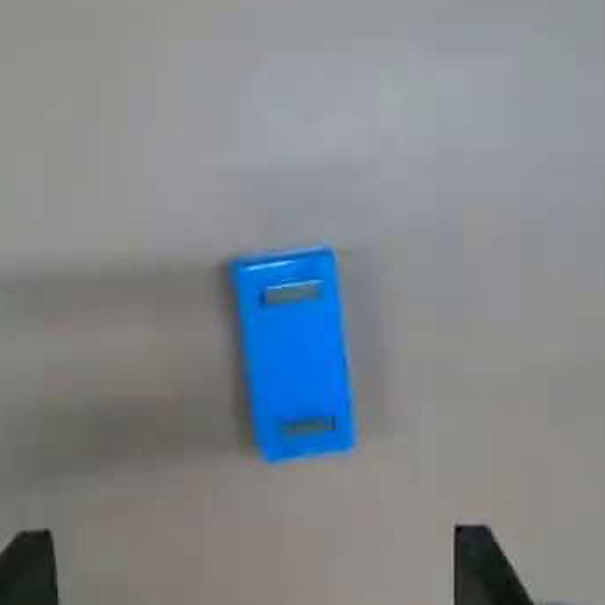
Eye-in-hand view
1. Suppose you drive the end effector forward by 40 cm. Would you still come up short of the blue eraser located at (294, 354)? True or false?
false
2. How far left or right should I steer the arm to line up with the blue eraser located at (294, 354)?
Best guess: 0.6 cm to the right.
